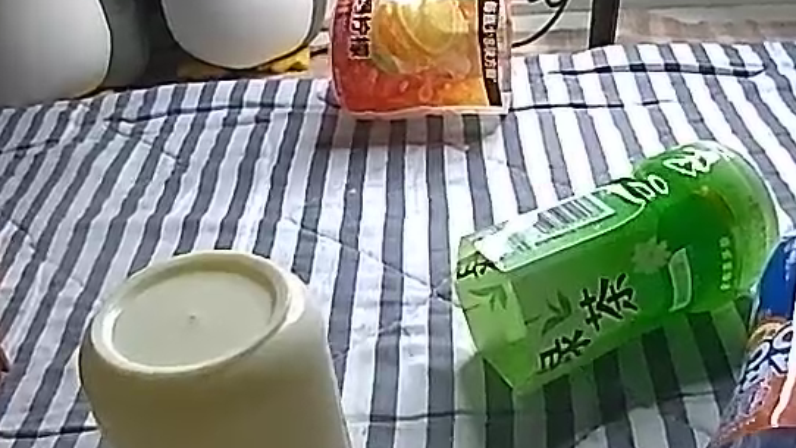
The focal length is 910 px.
Against the green bottle at x=579, y=276, is the snack bag at x=416, y=44 down or up in the picture?
up

Answer farther or closer: relative to the camera, which way must the green bottle at x=579, y=276 move to reach the snack bag at x=416, y=44?
farther

Based on the photo, is the green bottle at x=579, y=276 narrow enough to grip with fingers that open to 3 centimetres? Answer yes or no.
no

Direction check: does moving the snack bag at x=416, y=44 to the green bottle at x=579, y=276 mean going left or right in the image?
right

